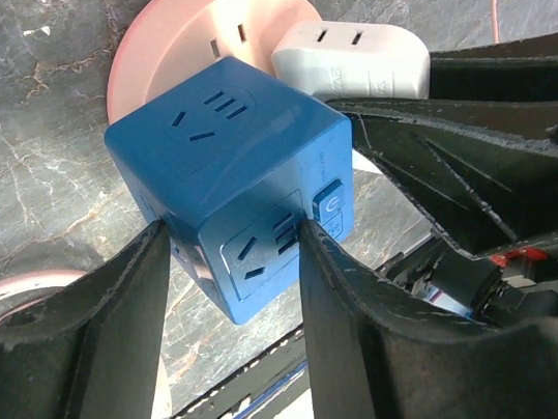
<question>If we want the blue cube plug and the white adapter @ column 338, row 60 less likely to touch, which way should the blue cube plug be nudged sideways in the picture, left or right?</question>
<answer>Left.</answer>
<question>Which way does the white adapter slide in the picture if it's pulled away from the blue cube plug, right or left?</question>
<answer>Right.</answer>
